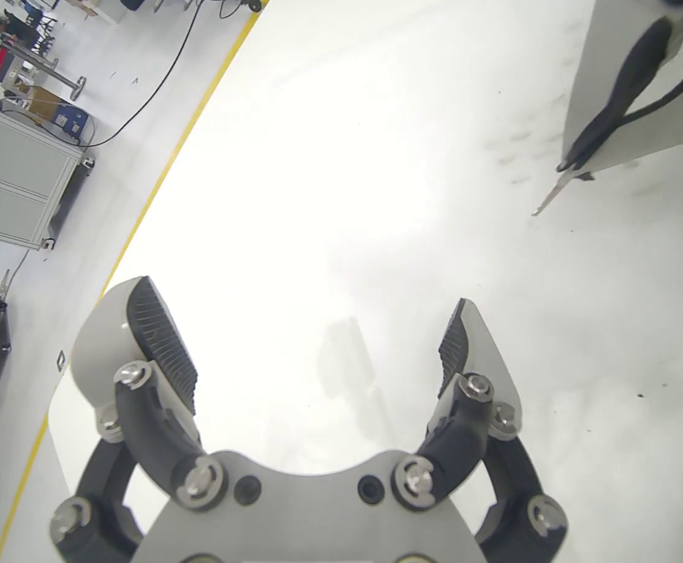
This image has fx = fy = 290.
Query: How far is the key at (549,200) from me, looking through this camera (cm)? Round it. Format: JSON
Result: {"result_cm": 17}
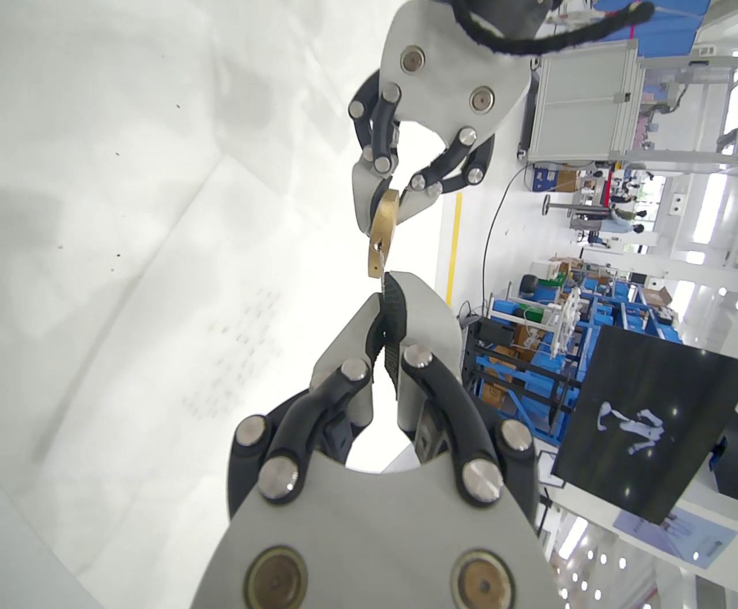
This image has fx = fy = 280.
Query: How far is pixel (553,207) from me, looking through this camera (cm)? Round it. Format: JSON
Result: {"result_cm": 458}
